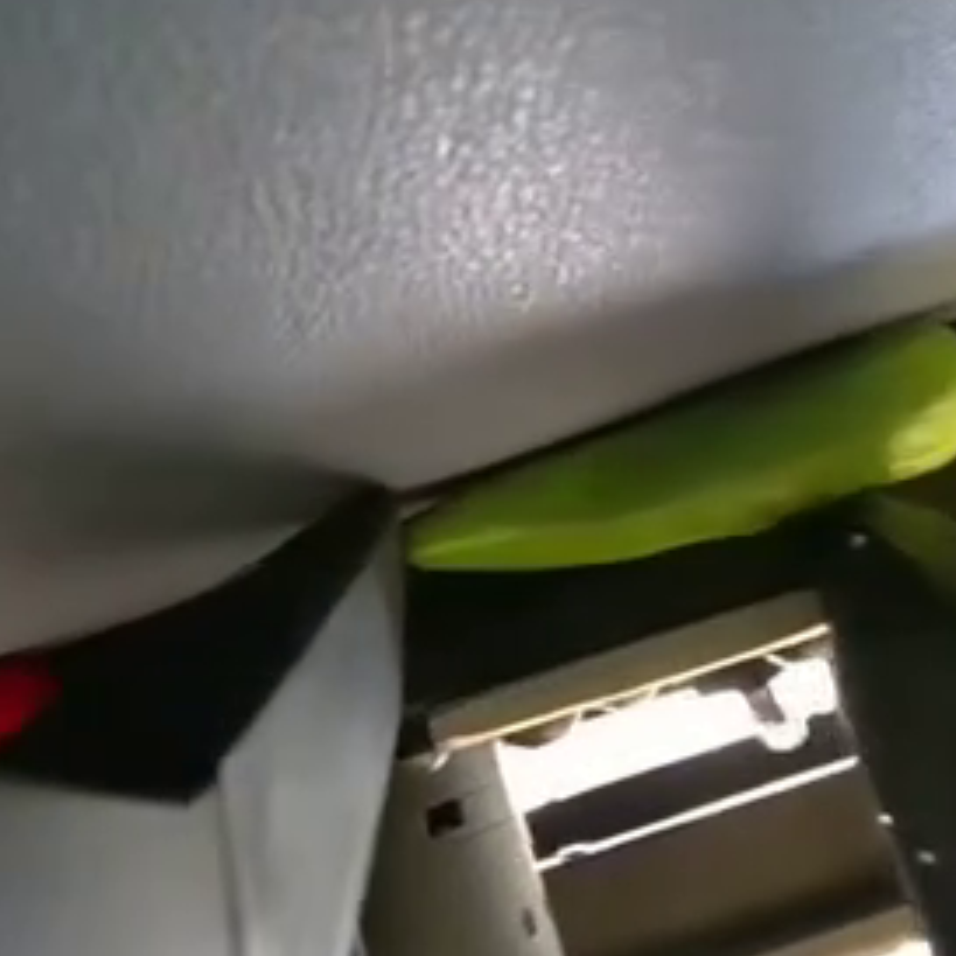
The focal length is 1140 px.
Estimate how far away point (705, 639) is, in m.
0.12
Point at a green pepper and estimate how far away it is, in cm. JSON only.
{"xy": [726, 456], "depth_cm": 10.9}
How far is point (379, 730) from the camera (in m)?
0.09
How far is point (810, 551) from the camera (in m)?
0.11
